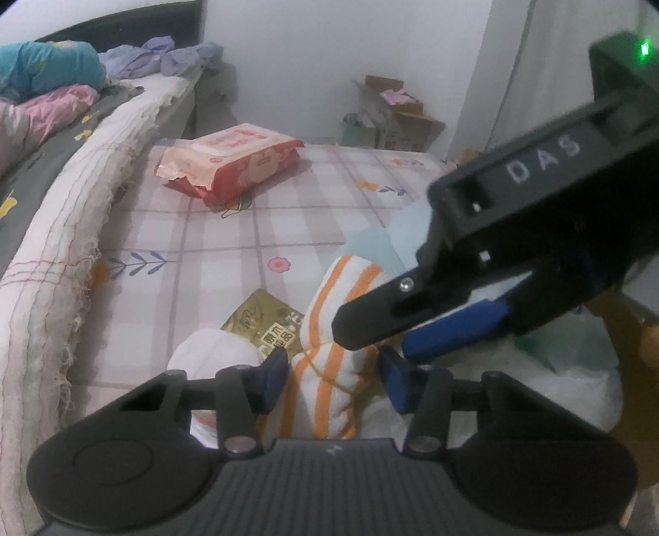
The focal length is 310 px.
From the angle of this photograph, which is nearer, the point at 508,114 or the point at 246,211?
the point at 246,211

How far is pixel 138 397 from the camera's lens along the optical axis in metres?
0.073

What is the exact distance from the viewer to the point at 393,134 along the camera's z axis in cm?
160.9

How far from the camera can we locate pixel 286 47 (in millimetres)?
1431

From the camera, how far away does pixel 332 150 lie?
0.542 meters

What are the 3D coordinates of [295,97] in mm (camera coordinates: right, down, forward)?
(-205, -1021, 1662)

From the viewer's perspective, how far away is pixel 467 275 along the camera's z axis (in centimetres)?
7.7

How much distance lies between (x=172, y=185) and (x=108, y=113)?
438 millimetres

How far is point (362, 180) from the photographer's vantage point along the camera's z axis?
0.458m

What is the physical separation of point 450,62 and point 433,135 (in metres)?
0.453

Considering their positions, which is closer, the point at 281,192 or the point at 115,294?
the point at 115,294

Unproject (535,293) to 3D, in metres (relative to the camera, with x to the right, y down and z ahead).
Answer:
(0.102, 0.012, 0.129)

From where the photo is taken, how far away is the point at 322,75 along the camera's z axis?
63.28 inches

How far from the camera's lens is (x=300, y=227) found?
340 millimetres

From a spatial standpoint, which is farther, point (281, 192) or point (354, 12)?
point (354, 12)

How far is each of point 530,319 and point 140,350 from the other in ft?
0.818

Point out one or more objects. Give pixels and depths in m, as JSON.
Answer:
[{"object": "checked pink sheet", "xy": [230, 246], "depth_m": 0.299}]

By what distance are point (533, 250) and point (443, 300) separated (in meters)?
0.031
